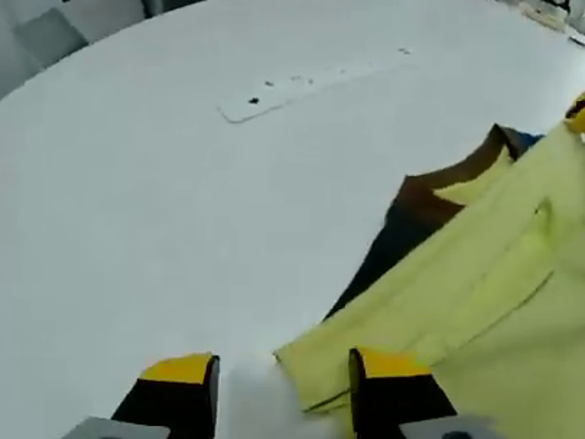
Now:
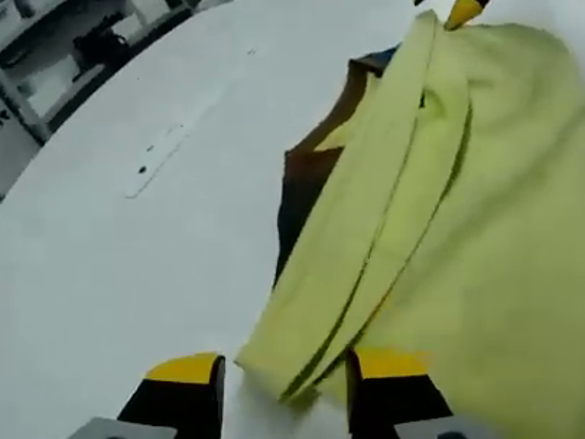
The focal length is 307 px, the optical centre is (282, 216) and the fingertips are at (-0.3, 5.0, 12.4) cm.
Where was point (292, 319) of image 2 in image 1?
[335, 351]
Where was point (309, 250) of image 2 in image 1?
[383, 297]
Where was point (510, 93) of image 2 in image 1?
out of view
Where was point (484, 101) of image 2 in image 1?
[579, 242]
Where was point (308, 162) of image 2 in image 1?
[423, 200]
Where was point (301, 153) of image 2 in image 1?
[419, 186]
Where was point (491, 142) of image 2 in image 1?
[569, 285]
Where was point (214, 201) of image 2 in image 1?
[316, 180]
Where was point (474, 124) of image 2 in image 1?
[563, 259]
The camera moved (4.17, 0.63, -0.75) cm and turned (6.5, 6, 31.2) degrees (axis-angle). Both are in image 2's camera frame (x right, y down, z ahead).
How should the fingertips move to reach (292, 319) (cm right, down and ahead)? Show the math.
Same point in image 1: (335, 351)
Lens distortion: too large to triangulate
Depth ≈ 13.1 cm
Right of the camera ≈ 0.4 cm
Down from the camera ≈ 4.6 cm
Offset = (right, down, depth) - fingertips = (0.4, 4.6, 13.1) - (-0.3, 5.0, 12.4) = (0.7, -0.4, 0.7) cm
Between the fingers? maybe
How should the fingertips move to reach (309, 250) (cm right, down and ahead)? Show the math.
Same point in image 1: (383, 297)
Lens distortion: too large to triangulate
Depth ≈ 15.2 cm
Right of the camera = (x - centre x) * depth / focal length = (309 - 282) * 15.2 / 307 = 1.3 cm
Down from the camera = (y - centre y) * depth / focal length = (250 - 216) * 15.2 / 307 = 1.7 cm
Offset = (right, down, depth) - fingertips = (1.3, 1.7, 15.2) - (-0.3, 5.0, 12.4) = (1.6, -3.3, 2.8) cm
Between the fingers? no
